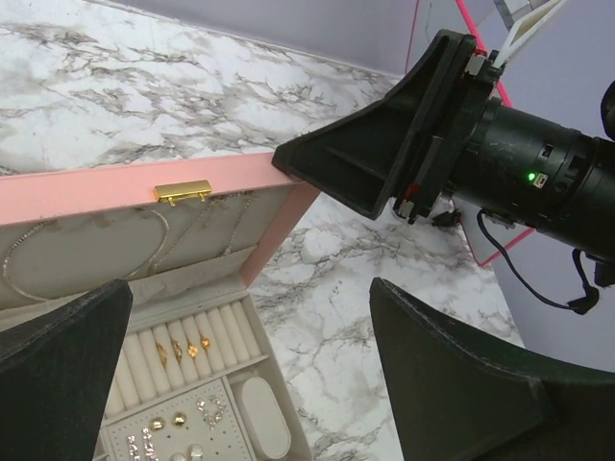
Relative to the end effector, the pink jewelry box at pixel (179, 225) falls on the left.
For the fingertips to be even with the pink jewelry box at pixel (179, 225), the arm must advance 11.2 centimeters.
